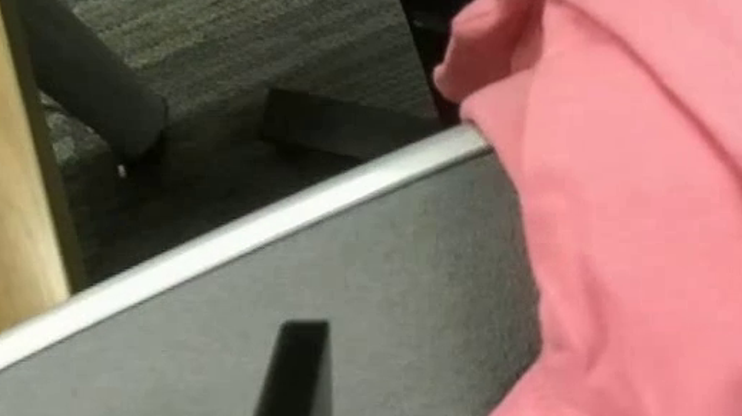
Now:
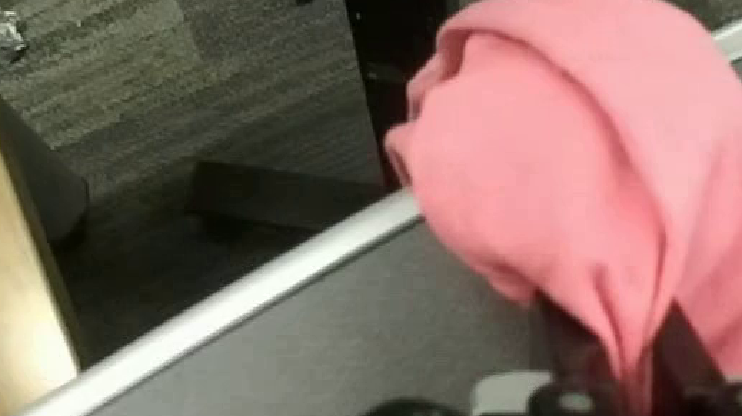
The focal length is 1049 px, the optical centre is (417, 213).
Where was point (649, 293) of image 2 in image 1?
moved
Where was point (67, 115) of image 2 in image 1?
[155, 33]
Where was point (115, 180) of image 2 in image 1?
[195, 100]
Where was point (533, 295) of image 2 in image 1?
moved
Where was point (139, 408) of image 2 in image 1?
out of view
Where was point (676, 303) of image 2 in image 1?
moved
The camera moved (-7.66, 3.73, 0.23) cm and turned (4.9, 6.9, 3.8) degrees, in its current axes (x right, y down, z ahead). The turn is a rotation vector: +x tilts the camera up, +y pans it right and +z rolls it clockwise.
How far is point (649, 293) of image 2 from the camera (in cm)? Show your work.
In image 1: it moved, so can't triangulate
Depth ≈ 15.6 cm
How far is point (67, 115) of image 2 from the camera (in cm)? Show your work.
In image 1: (155, 33)
Lens distortion: small
Corrected for the turn = (155, 33) rotated by (-4.9, -6.9, -3.8) degrees = (11, 142)
Parallax in x = 11 - 67 = -56 px
Pixels from centre = 11 - 417 = -406 px
Depth = (focal length · move right - pixels from centre · move ahead) / parallax = (1049 · (-7.66) - (-406) · 0.23) / (-56) = (-8035.34 - (-93.38)) / (-56) = -7941.96 / (-56) = 141.8 cm
